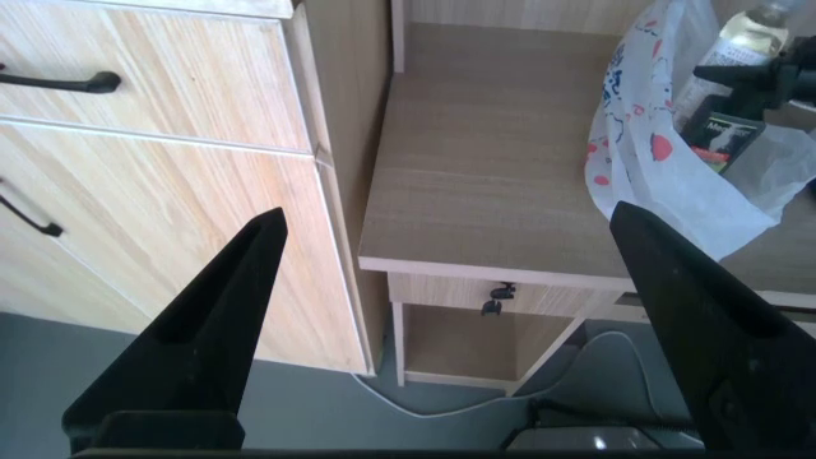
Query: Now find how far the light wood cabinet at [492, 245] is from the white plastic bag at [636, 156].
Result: About 181 millimetres apart.
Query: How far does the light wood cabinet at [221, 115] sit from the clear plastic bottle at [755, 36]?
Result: Just about 521 millimetres.
